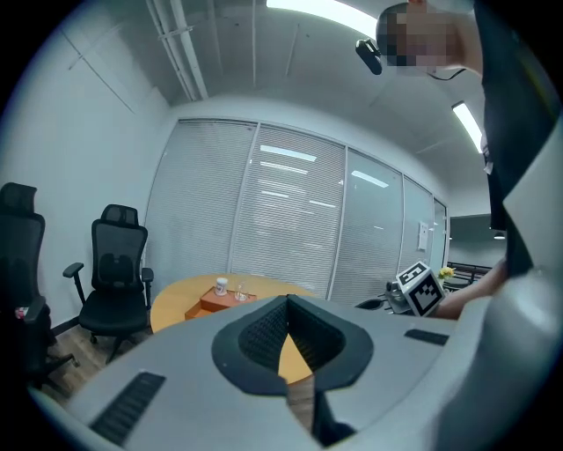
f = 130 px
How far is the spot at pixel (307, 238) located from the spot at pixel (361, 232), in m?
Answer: About 0.67 metres
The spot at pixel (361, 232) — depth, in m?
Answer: About 1.39 metres
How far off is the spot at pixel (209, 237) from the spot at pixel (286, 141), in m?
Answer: About 1.30 metres
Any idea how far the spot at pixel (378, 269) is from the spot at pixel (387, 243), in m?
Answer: About 0.35 metres
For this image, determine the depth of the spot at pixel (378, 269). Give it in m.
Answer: About 1.41 metres
